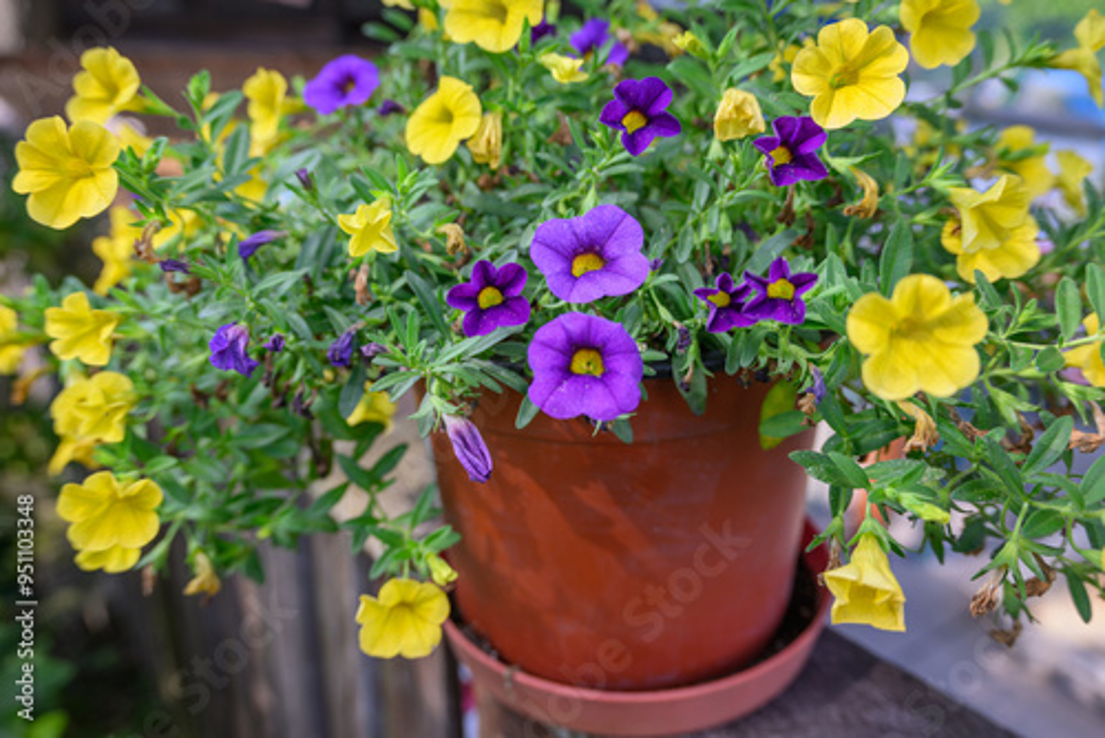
- Wider than 0.05 m? I mean the terracotta pot at (628, 540). Return a boolean.
- True
- Grasp planning: width of the green leaf at (896, 257)? [m]
- Around 0.008 m.
- Could you tell me the width of the yellow flower at (918, 339)? [m]
- Around 0.029 m.
- what depth is the yellow flower at (918, 339) at
[m]
- Around 0.253 m.
- Estimate the real-world distance between the small purple bud at (469, 447) and the terracotta pot at (628, 540). [m]
- Around 0.069 m.
- Does the purple flower at (591, 255) measure less than 0.018 m from side to side? Return a boolean.
- False
